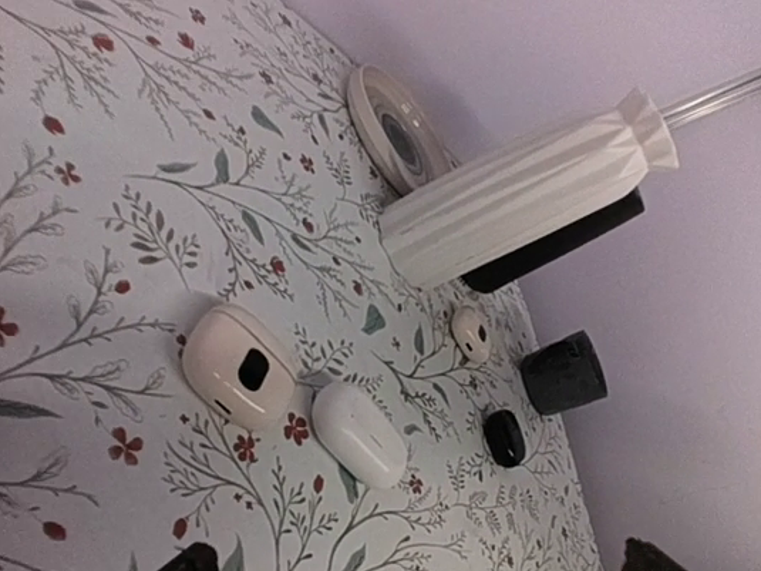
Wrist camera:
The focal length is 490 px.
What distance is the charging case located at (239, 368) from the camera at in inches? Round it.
7
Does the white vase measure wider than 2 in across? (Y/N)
Y.
